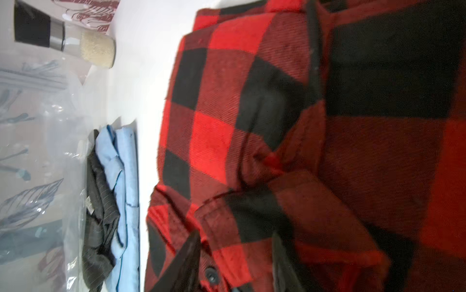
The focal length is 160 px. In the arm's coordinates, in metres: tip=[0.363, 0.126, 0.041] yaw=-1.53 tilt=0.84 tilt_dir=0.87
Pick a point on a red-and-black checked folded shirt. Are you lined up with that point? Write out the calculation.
Red-and-black checked folded shirt: pixel (226, 126)
Where the gripper would land if lowered vertically: (233, 238)
Offset right in the image ≈ -0.002 m
Offset up in the image ≈ 0.060 m
Image right, in the arm's axes = (cos(yaw), sin(yaw)) = (cos(-1.53), sin(-1.53)) = (0.041, -0.999)
Image up, in the arm's axes = (-sin(yaw), cos(yaw)) = (0.999, 0.041)
Move = offset right · image right + offset up · image up = -0.002 · (0.041, -0.999) + 0.060 · (0.999, 0.041) = (0.060, 0.004) m
New position = tip + move = (0.363, 0.126) + (0.060, 0.004) = (0.423, 0.130) m
Distance to move = √(0.060² + 0.004²) = 0.060 m
Lined up (within 0.02 m)? 0.060 ≥ 0.02, so no
